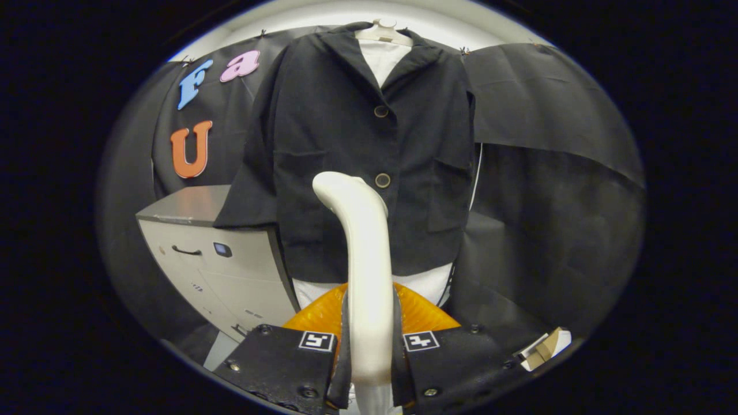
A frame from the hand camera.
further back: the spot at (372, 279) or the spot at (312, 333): The spot at (372, 279).
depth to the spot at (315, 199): 258 mm.
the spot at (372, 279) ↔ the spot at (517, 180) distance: 841 mm.
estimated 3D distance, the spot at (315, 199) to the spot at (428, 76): 334 mm.
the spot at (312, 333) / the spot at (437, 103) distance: 381 mm.
